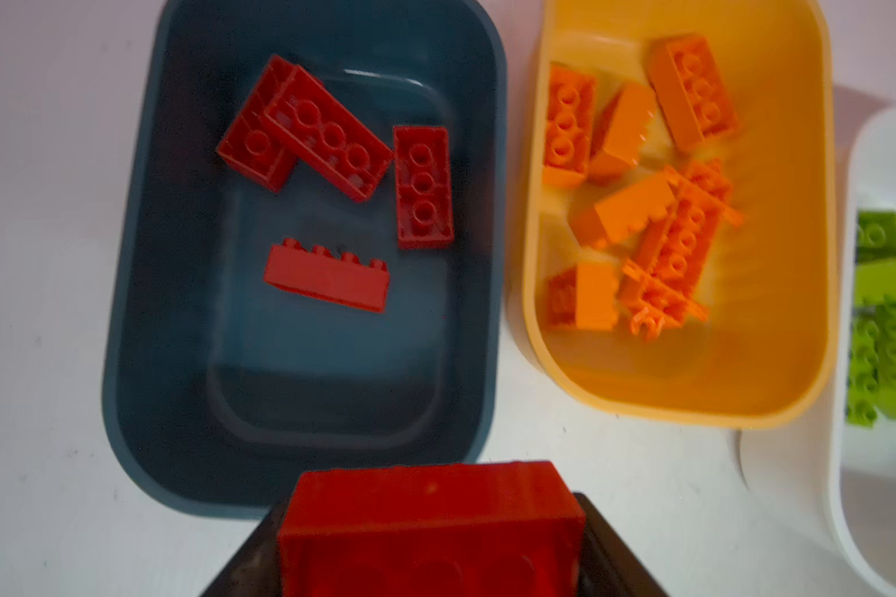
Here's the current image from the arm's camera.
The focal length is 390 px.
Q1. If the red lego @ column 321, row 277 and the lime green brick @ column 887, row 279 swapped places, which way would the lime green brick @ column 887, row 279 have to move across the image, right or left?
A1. left

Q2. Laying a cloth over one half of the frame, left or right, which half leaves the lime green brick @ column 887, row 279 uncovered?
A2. left

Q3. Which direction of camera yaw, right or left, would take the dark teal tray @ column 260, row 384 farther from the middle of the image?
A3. right

